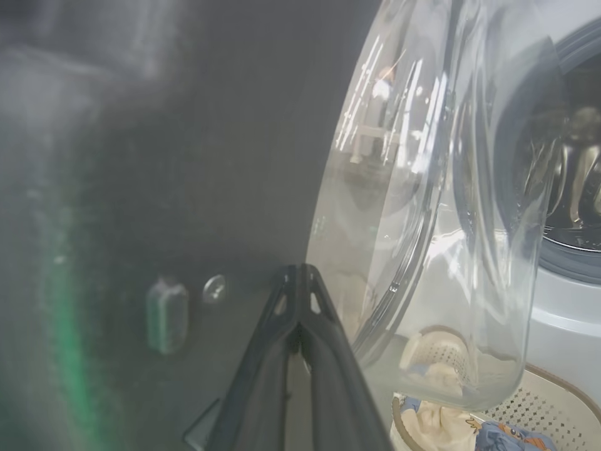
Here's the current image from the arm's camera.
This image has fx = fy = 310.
Is the spot at (587, 386) farther from the camera than the spot at (581, 159), or is it the other way around? Answer in a sentence.
I think the spot at (581, 159).
Judging from the image, how far is the spot at (573, 334) from the spot at (597, 286) in cm? Roughly is fine. Tell me briefly.
Best guess: 8 centimetres.
How far does the camera sit from the spot at (597, 286) in cm? Roughly is fine. Tell me briefly.
Around 41 centimetres.
Please report the distance between the lens and the spot at (420, 414). Report lengths in cm. Roughly is fine. Tell me briefly.
Close to 48 centimetres.
Tell me how far into the scene the spot at (573, 334) sits, measured from the camera. Report lengths in cm. Roughly is fine. Answer in a sentence.
Its depth is about 44 centimetres.
Give me the range from the camera to the spot at (461, 425). Report lengths in cm. Roughly is fine. Answer in a sentence.
It's about 45 centimetres away.
